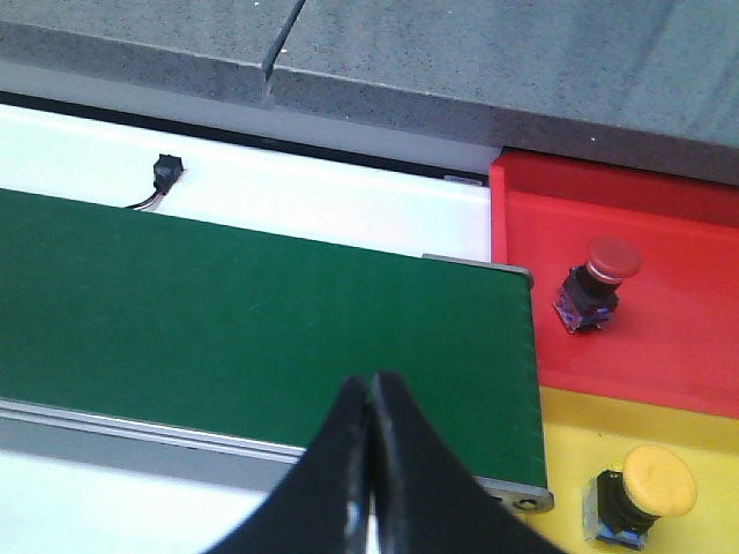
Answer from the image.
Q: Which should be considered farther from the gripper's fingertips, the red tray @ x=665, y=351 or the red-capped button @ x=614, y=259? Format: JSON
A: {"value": "red tray"}
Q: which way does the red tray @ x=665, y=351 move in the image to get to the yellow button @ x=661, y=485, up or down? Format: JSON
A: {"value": "down"}
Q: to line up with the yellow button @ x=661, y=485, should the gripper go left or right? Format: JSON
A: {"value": "right"}
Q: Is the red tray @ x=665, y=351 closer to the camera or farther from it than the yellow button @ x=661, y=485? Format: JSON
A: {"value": "farther"}
